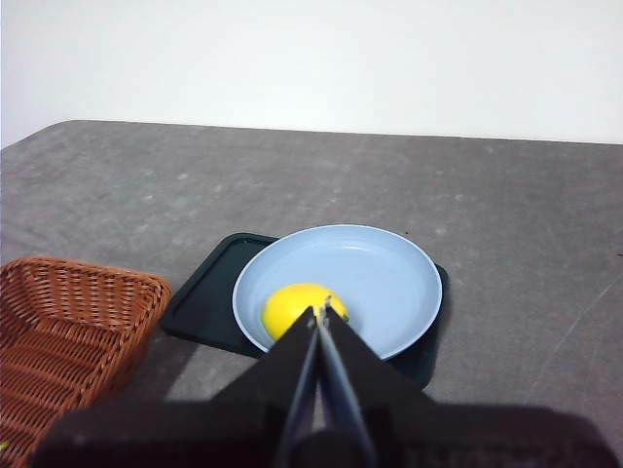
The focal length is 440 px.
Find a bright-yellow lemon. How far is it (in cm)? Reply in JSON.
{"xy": [292, 306], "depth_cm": 36.8}
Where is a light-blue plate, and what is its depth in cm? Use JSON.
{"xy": [380, 273], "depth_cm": 45.7}
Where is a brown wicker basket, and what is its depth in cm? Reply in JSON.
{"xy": [58, 331], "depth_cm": 43.6}
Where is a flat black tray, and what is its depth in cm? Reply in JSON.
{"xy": [206, 297], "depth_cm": 46.4}
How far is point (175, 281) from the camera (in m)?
0.498
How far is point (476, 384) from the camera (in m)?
0.361
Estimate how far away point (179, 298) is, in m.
0.461
